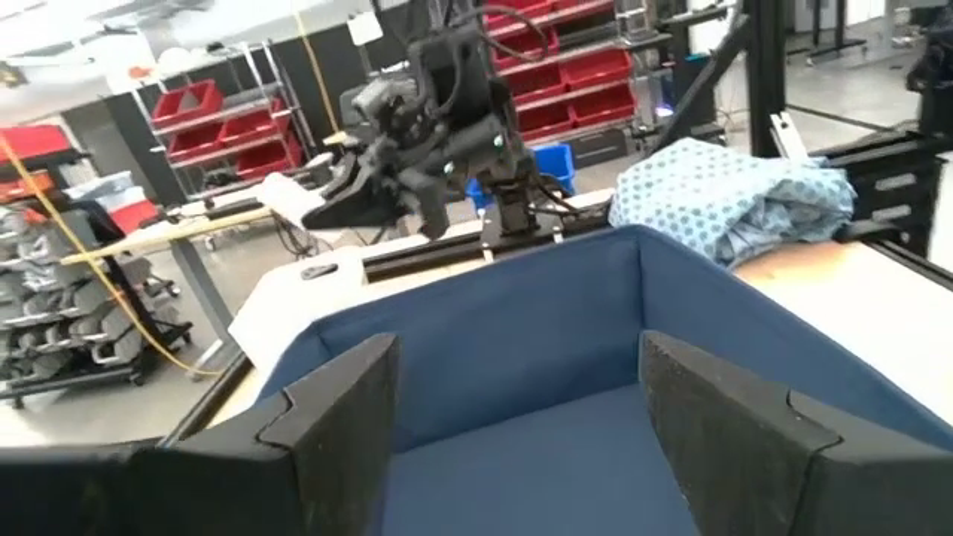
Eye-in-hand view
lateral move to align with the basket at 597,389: Right 8.5 cm.
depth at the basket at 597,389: 39.5 cm.
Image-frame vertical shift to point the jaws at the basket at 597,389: Down.
